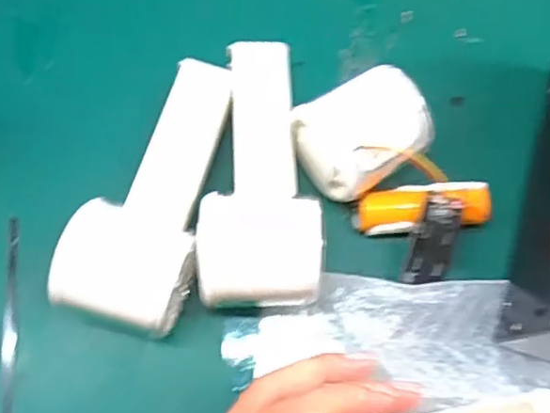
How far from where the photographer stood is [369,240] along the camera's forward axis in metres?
0.36

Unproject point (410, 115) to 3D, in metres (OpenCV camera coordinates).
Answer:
(0.072, -0.049, 0.335)

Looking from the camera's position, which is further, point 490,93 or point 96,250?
point 490,93

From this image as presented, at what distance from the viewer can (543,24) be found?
39.1cm

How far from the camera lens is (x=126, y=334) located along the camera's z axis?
33.8 centimetres

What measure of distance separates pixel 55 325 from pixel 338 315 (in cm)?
15.3

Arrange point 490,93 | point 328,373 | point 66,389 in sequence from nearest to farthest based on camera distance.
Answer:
point 328,373 < point 66,389 < point 490,93

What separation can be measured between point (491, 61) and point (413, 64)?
48 millimetres

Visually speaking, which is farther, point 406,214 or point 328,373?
point 406,214

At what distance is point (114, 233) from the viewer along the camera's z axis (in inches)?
12.33

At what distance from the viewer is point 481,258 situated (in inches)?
14.14

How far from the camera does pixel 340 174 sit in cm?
32.9

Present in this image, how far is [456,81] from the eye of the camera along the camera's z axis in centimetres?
39.2

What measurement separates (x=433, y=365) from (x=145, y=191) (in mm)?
179

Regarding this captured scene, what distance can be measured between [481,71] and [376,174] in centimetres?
11.7

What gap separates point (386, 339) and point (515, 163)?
0.447 feet

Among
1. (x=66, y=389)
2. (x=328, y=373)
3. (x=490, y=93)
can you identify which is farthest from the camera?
(x=490, y=93)

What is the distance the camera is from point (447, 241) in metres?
0.34

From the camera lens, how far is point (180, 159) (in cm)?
34.2

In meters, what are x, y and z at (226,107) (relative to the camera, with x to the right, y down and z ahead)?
(-0.028, -0.056, 0.355)

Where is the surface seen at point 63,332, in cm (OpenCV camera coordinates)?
(-11.3, 6.7, 33.7)

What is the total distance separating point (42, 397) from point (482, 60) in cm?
32.4

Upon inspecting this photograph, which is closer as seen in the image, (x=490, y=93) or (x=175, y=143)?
(x=175, y=143)
